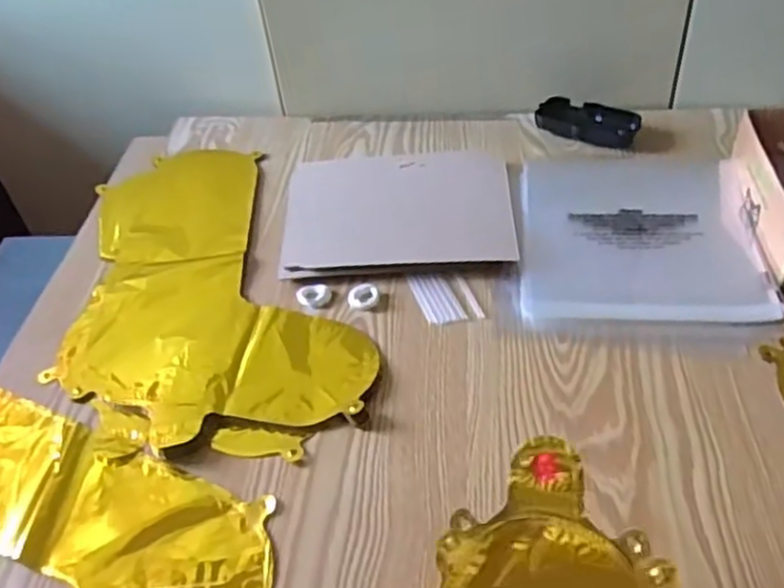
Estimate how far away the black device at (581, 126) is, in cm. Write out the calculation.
Opposite edges: (535, 111), (636, 134)
Actual size: about 11.4 cm
Apparent size = sqrt((636 - 535)^2 + (134 - 111)^2) = 104 px
Focal length: about 710 px
Depth = focal length * actual size / apparent size = 710 * 11.4 / 104 = 77.8 cm
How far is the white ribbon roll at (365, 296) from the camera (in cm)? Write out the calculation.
Opposite edges: (347, 296), (380, 296)
Actual size: about 2.9 cm
Apparent size = 380 - 347 = 33 px
Depth = focal length * actual size / apparent size = 710 * 2.9 / 33 = 62.4 cm
